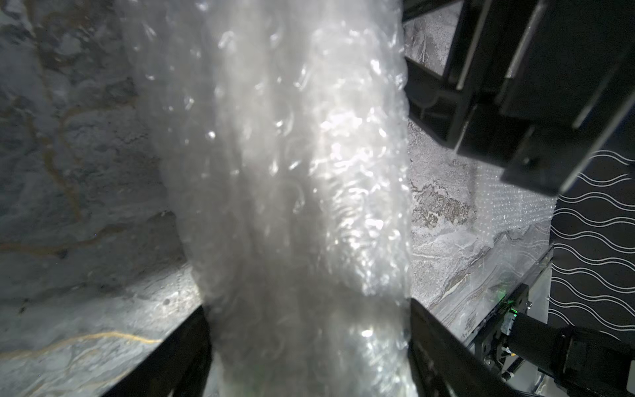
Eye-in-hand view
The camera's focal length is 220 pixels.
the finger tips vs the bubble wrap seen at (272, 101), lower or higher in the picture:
lower
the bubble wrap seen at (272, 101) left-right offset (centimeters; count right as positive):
-1.1
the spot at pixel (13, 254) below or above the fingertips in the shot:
above
